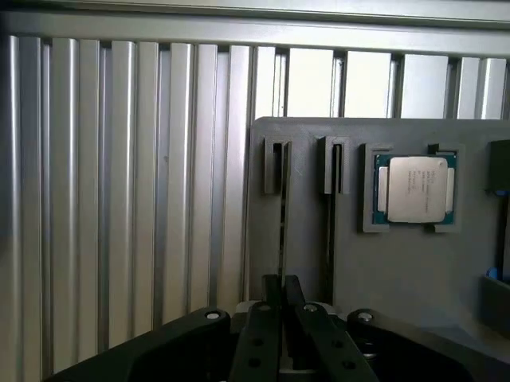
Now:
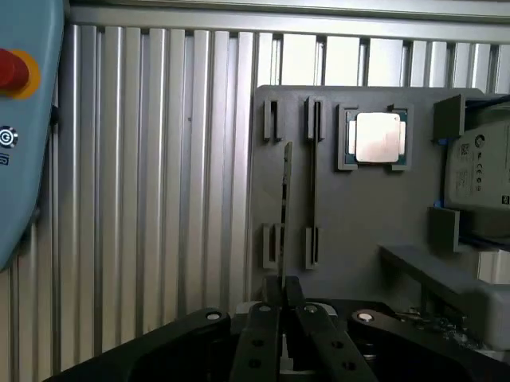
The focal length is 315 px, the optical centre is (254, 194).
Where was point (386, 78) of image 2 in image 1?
[426, 107]
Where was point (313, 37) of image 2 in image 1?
[329, 51]
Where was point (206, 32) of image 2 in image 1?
[187, 45]
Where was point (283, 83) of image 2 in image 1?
[289, 112]
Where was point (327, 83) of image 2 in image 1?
[347, 113]
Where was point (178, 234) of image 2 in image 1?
[152, 310]
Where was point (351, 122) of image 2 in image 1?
[382, 168]
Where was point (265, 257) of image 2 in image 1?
hidden
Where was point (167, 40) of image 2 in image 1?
[135, 56]
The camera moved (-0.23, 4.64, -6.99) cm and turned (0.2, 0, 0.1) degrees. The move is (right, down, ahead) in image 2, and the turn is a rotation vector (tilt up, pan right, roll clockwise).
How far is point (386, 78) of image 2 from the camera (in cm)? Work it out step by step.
In image 1: (426, 107)
Lens distortion: small
Without the rotation = (426, 107) rotated by (-0.2, 0, -0.1) degrees = (426, 108)
Shift in x = 426 - 386 = 40 px
Pixels from centre = 426 - 254 = 172 px
Depth = (focal length * move right - pixels from centre * move ahead) / shift = (315 * (-0.23) - 172 * (-6.99)) / 40 = (-72.45 - (-1202.28)) / 40 = 1129.83 / 40 = 28.2 cm
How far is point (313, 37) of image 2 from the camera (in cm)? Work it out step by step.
In image 1: (329, 51)
Lens distortion: small
Without the rotation = (329, 51) rotated by (-0.2, 0, -0.1) degrees = (329, 52)
Shift in x = 329 - 313 = 16 px
Pixels from centre = 329 - 254 = 75 px
Depth = (focal length * move right - pixels from centre * move ahead) / shift = (315 * (-0.23) - 75 * (-6.99)) / 16 = (-72.45 - (-524.25)) / 16 = 451.8 / 16 = 28.2 cm
